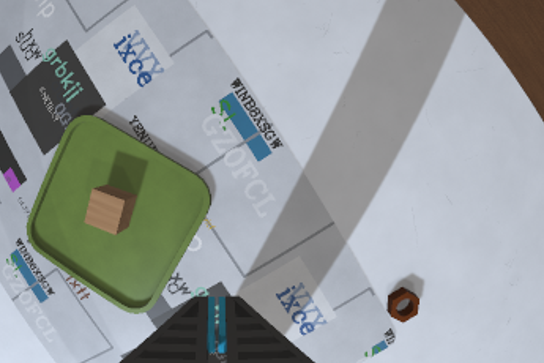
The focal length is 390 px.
### Determine, in the wrist camera frame, whether the TCP must shift up or down to point straight at the nut.
A: down B: up
A

### Sideways distance, fingertips to the point at column 325, row 281?
A: right: 114 mm B: left: 114 mm
A

### To get my fingers lined up with the nut, which way and how far do I move sideways?
A: right: 210 mm B: left: 210 mm
A

### Given the gripper's current pointing direction, how far ahead of the fingertips is the point at column 525, row 144?
A: 241 mm B: 849 mm C: 452 mm
A

